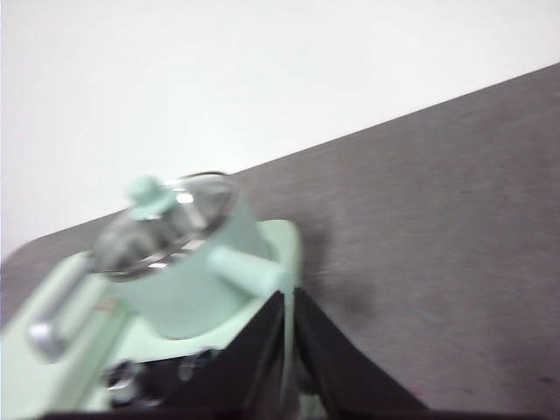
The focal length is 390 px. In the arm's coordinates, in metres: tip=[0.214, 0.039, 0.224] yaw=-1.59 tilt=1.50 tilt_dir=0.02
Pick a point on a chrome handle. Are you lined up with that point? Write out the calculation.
Chrome handle: at (45, 337)
Spot straight below the gripper: below the image
Offset right in the image ≈ -0.274 m
Offset up in the image ≈ 0.172 m
Image right, in the arm's axes = (cos(yaw), sin(yaw)) = (cos(-1.59), sin(-1.59)) = (-0.019, -1.000)
Image up, in the arm's axes = (-sin(yaw), cos(yaw)) = (1.000, -0.019)
Move = offset right × image right + offset up × image up = -0.274 × (-0.019, -1.000) + 0.172 × (1.000, -0.019) = (0.177, 0.271) m
Target = tip + move = (0.214, 0.039) + (0.177, 0.271) = (0.391, 0.310) m
Length of the move = √(0.177² + 0.271²) = 0.324 m
Lined up (within 0.02 m)? 0.324 ≥ 0.02, so no
